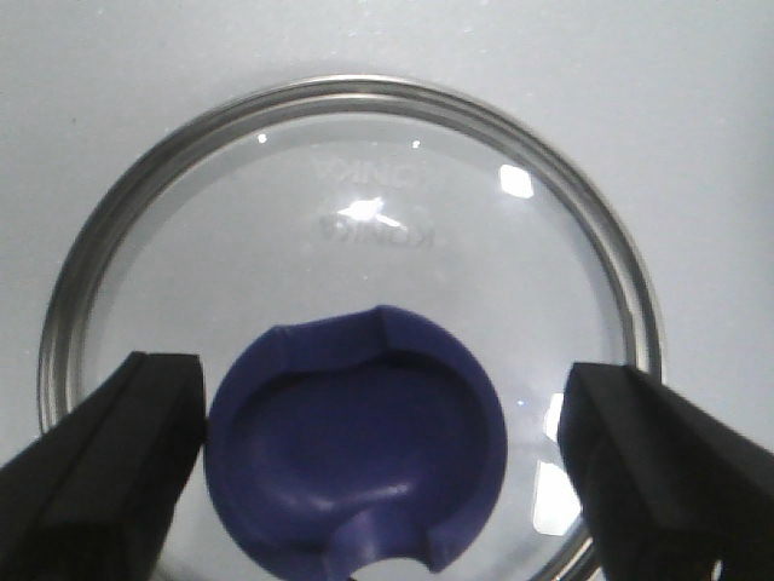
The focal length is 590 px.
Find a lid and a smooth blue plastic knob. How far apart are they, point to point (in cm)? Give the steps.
Lid: pixel (318, 199), depth ≈ 17.3 cm
Smooth blue plastic knob: pixel (356, 448), depth ≈ 12.5 cm
Gap across the image ≈ 5.9 cm
Depth gap = 17.3 − 12.5 = 4.8 cm
Distance = √(gap across the image² + depth gap²) = √(5.9² + 4.8²) = 7.6 cm
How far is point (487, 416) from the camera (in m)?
0.12
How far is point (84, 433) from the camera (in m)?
0.08
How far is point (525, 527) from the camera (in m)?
0.18
